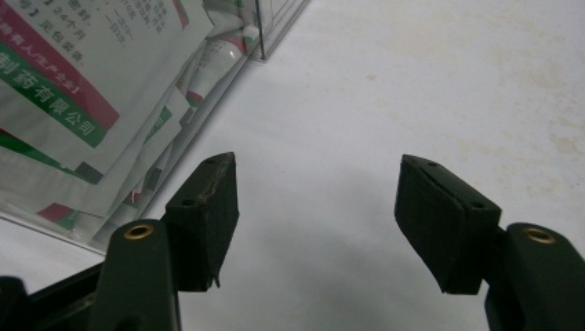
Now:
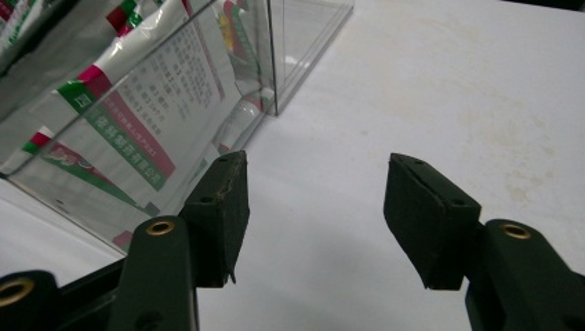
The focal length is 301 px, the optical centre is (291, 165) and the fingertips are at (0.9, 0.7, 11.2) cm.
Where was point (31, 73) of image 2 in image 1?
out of view
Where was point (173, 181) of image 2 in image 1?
[117, 134]
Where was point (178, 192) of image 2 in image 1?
[130, 150]
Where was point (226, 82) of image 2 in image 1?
[189, 1]
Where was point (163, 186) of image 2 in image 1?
[102, 141]
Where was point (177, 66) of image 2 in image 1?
out of view
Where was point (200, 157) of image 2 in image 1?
[159, 105]
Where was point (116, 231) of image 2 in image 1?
[34, 201]
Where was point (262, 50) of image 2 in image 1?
out of view
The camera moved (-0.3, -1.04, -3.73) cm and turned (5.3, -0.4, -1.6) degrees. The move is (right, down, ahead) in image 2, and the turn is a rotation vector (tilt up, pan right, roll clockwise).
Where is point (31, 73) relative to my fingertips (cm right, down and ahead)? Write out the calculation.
Same point in image 1: out of view, so can't triangulate
Estimated depth ~ 9.7 cm
Right of the camera = (x - centre x) * depth / focal length = (31 - 291) * 9.7 / 301 = -8.4 cm
Down from the camera = (y - centre y) * depth / focal length = (73 - 165) * 9.7 / 301 = -3.0 cm
From the fingertips = (right, down, depth) - fingertips = (-8.4, -3.0, 9.7) - (0.9, 0.7, 11.2) = (-9.3, -3.7, -1.5) cm
Between the fingers? no
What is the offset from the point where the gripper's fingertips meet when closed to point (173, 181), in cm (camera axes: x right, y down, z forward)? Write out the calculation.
Same point in image 1: (117, 134)
Lens distortion: small
With the camera's turn undone = (117, 134) rotated by (-5.3, 0.4, 1.6) degrees = (121, 157)
Disparity in x = 121 - 173 = -52 px
Pixels from centre = 121 - 291 = -170 px
Depth = (focal length * move right - pixels from centre * move ahead) / disparity = (301 * (-0.3) - (-170) * (-3.73)) / (-52) = (-90.3 - 634.1) / (-52) = -724.4 / (-52) = 13.9 cm
Right of the camera = (x - centre x) * depth / focal length = (173 - 291) * 13.9 / 301 = -5.4 cm
Down from the camera = (y - centre y) * depth / focal length = (181 - 165) * 13.9 / 301 = 0.7 cm
From the fingertips = (right, down, depth) - fingertips = (-5.4, 0.7, 13.9) - (0.9, 0.7, 11.2) = (-6.3, 0.0, 2.7) cm
Between the fingers? no
